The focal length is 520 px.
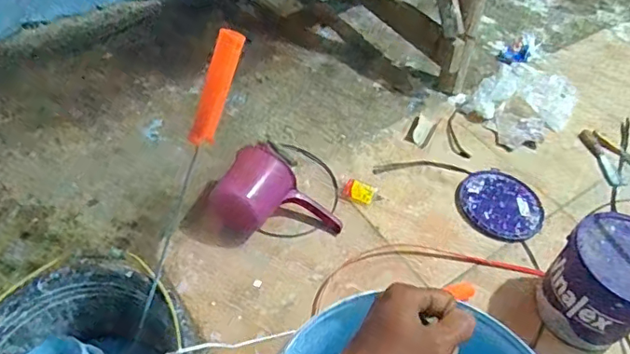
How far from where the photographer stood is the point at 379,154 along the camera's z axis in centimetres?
120.5

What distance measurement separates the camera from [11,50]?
4.293 ft

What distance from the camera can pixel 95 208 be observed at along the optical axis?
103.0cm

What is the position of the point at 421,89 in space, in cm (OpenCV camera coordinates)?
(27.9, -22.8, 135.9)

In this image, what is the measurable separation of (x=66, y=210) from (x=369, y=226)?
0.602 m

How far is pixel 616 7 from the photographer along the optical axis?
5.827 feet

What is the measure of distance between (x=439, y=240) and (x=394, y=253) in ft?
0.339

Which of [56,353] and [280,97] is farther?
[280,97]

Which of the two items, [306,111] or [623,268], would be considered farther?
[306,111]

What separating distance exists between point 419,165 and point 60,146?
2.613 ft

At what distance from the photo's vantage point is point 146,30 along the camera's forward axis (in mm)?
1485

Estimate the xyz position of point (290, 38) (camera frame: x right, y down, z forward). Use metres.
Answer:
(-0.072, -0.404, 1.517)

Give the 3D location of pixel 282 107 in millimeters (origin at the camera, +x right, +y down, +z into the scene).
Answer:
(-79, -171, 1277)

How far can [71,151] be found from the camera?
3.673ft

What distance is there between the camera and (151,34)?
148.9 cm

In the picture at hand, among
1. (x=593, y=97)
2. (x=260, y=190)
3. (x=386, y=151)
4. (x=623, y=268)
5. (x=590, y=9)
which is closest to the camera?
(x=623, y=268)

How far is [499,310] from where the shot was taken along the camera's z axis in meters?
0.969

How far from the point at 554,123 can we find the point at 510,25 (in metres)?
0.506

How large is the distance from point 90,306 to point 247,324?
0.843 feet

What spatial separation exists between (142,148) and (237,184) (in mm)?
294

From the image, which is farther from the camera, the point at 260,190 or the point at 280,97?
the point at 280,97

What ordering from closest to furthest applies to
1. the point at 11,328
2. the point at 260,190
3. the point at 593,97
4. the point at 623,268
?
the point at 11,328, the point at 623,268, the point at 260,190, the point at 593,97

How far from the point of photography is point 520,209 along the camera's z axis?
1120mm
